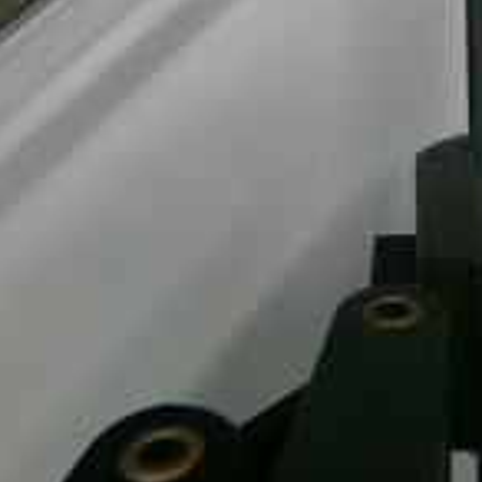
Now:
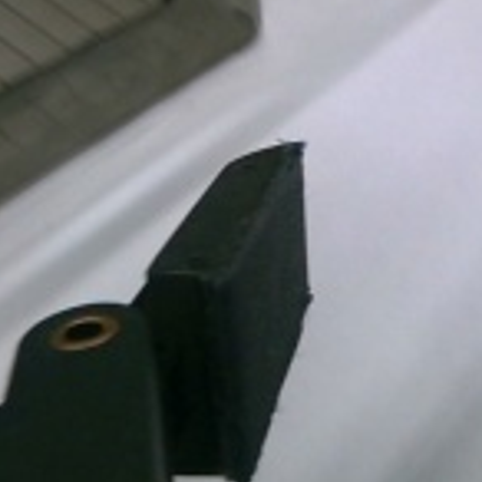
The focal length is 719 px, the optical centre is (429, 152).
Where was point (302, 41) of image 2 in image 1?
out of view
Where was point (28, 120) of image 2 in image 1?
out of view
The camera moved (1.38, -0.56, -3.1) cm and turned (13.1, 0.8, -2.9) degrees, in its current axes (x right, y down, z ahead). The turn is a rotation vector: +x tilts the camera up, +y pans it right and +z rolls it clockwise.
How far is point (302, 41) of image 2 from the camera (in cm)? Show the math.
Same point in image 1: out of view, so can't triangulate
Depth by eye: about 23.6 cm
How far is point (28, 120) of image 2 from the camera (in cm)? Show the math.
Same point in image 1: out of view, so can't triangulate
Depth by eye: about 17.3 cm
